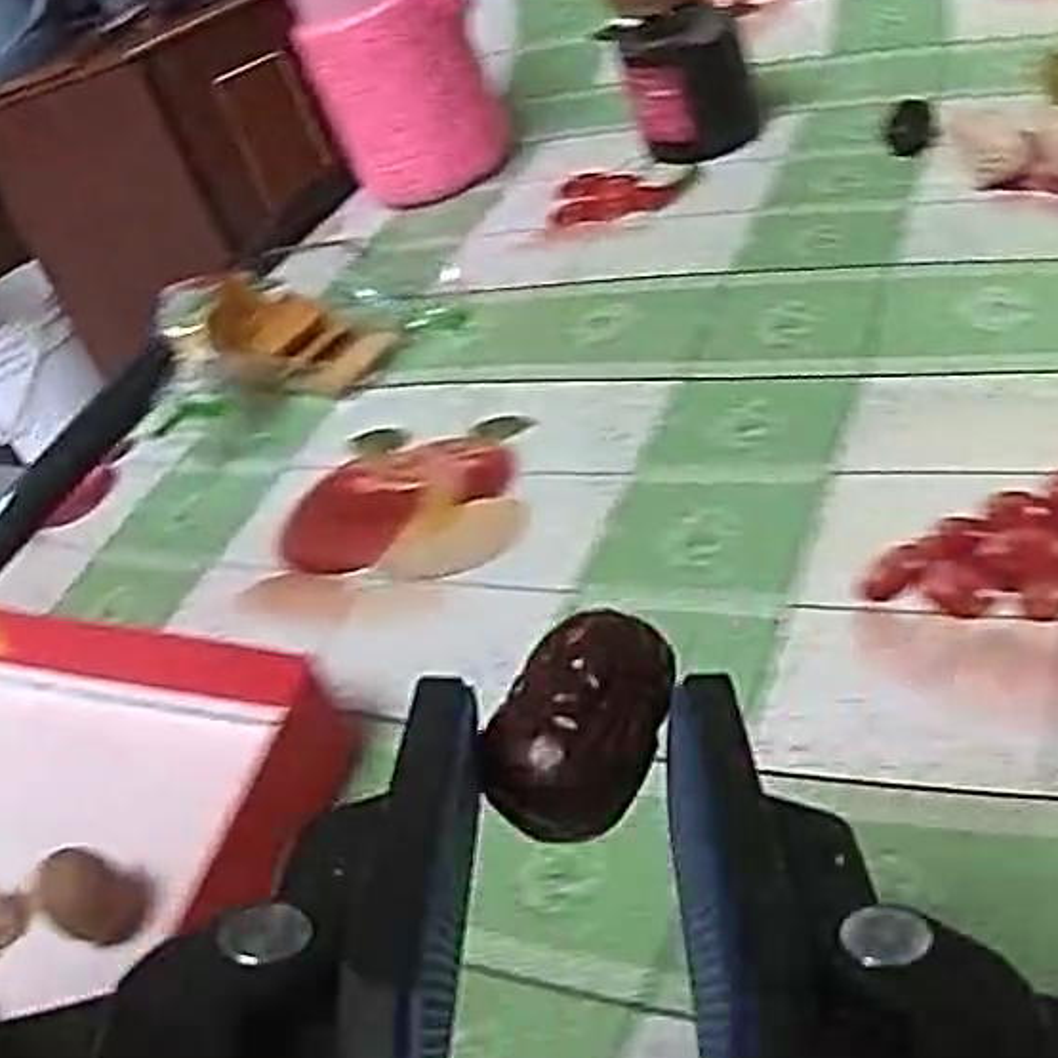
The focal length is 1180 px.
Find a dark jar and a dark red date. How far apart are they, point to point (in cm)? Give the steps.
Dark jar: pixel (692, 82), depth: about 47.7 cm
Dark red date: pixel (578, 725), depth: about 12.0 cm
Gap in the image plane: about 18.2 cm
Depth gap = 47.7 - 12.0 = 35.7 cm
Total distance = sqrt(gap in the image plane^2 + depth gap^2) = sqrt(18.2^2 + 35.7^2) = 40.1 cm
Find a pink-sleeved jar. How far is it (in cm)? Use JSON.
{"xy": [387, 63], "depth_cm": 50.8}
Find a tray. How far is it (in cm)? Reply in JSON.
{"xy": [44, 645], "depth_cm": 31.3}
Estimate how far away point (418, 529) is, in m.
0.35
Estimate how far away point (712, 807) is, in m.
0.09
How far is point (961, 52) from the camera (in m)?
0.51
